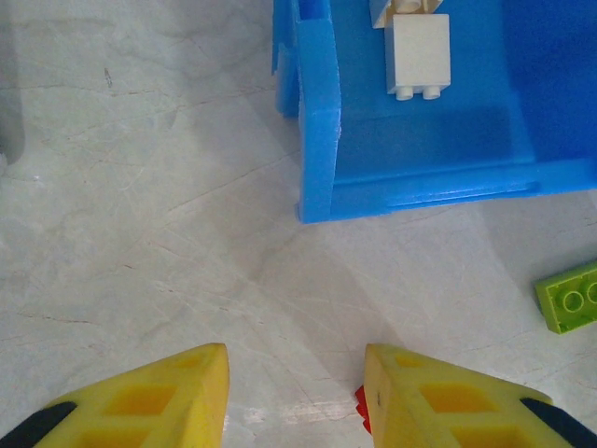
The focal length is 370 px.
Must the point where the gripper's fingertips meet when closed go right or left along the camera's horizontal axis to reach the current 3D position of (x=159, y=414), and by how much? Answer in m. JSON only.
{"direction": "left", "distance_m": 0.023}

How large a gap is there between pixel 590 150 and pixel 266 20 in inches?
7.11

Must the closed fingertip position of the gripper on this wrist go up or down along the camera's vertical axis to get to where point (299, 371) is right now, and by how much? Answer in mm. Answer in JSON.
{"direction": "down", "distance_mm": 54}

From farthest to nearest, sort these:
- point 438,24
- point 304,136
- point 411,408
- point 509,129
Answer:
point 509,129, point 438,24, point 304,136, point 411,408

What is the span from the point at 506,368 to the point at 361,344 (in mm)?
96

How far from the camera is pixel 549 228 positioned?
0.752 feet

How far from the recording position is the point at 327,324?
221 millimetres

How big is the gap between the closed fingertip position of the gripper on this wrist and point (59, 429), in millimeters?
52

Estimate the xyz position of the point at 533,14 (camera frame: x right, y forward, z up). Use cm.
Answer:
(13.0, 19.6, 11.4)

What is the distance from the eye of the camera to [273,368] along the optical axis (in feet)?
0.72

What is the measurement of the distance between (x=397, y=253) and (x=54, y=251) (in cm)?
20.1

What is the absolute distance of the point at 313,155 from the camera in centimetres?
12.1

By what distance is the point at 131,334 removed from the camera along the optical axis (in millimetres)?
213

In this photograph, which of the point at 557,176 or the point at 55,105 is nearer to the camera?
the point at 557,176

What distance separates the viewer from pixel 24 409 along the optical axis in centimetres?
21.0

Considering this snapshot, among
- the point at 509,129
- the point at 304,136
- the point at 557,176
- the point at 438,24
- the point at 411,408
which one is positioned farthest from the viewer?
the point at 509,129

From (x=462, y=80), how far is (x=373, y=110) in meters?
0.06

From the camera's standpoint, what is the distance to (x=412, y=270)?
224 mm

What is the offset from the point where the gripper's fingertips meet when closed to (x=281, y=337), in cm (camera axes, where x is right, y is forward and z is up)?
(-0.8, 12.7, -3.2)

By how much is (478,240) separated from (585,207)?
0.243ft

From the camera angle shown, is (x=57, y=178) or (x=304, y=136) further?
(x=57, y=178)

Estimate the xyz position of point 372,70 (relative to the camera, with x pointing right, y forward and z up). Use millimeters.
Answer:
(47, 214, 91)

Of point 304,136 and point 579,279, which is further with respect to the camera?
point 579,279

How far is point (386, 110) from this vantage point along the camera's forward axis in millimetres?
215

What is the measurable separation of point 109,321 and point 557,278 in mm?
269

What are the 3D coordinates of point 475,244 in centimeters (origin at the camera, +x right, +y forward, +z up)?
(11.3, 22.6, -1.2)

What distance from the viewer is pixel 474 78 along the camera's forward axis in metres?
0.22
